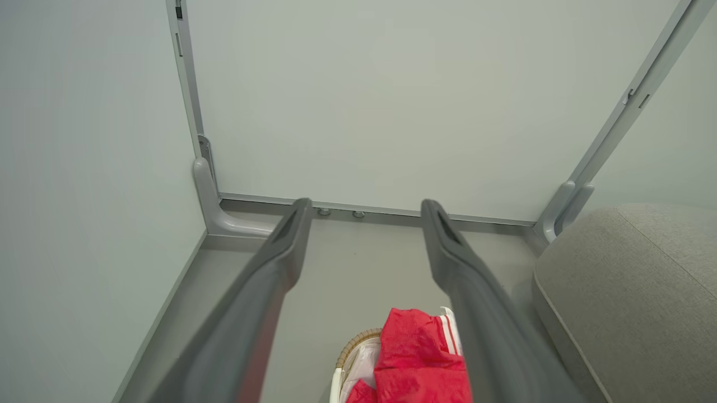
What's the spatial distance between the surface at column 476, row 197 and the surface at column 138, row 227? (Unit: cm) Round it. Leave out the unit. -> 76
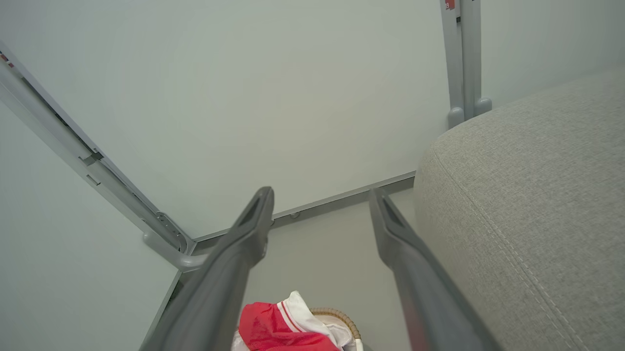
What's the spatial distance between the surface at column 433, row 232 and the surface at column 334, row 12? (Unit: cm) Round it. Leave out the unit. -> 48
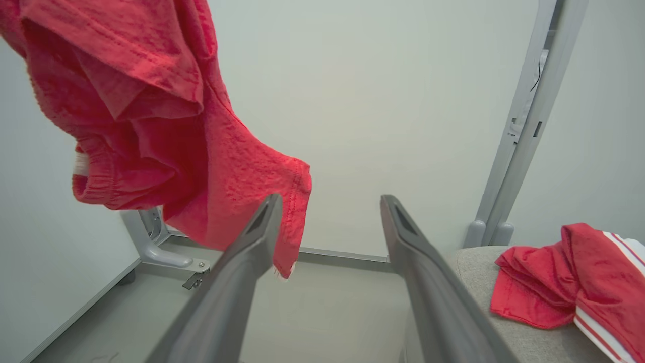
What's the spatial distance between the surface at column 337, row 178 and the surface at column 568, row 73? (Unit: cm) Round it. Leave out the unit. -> 54
